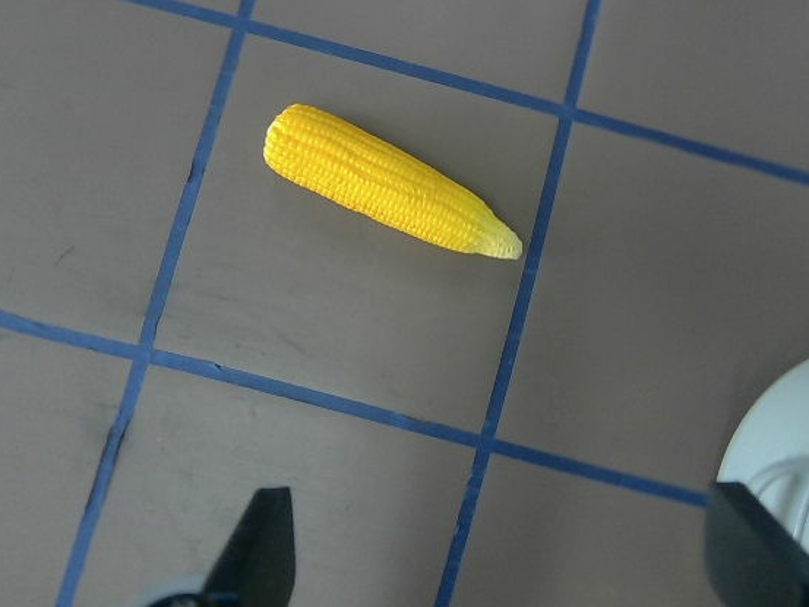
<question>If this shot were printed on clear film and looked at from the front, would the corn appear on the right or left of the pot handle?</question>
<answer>Left</answer>
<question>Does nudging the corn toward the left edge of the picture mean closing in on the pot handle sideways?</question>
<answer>No</answer>
